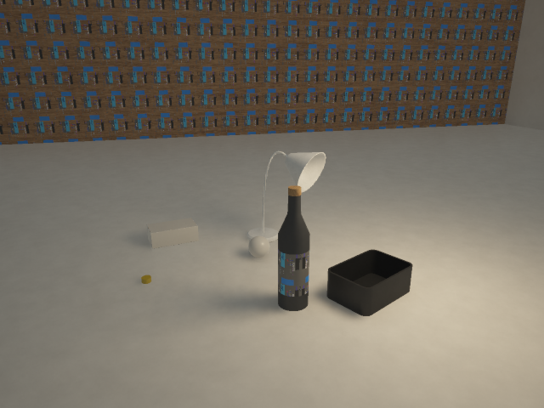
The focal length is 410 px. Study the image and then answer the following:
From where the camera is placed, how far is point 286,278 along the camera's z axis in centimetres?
98.0

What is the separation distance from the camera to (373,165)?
98.78 inches

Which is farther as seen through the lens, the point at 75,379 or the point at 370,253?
the point at 370,253

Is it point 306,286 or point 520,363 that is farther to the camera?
point 306,286

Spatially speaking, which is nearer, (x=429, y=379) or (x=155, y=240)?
(x=429, y=379)

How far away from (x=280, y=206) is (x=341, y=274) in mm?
716

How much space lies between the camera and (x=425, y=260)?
1.266m

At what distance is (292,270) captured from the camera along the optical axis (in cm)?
96.9

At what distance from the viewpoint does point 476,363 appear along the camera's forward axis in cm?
82.5

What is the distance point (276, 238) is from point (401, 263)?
45.3cm

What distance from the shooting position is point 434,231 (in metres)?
1.489

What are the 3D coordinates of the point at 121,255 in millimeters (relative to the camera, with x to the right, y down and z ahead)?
(-473, 162, 1306)

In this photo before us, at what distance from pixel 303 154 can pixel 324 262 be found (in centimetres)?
33.2

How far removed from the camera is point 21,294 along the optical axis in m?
1.081

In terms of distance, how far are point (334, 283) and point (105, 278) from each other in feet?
2.086

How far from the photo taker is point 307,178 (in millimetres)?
1310

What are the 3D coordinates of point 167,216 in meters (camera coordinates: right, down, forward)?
(-0.418, 0.049, 1.651)
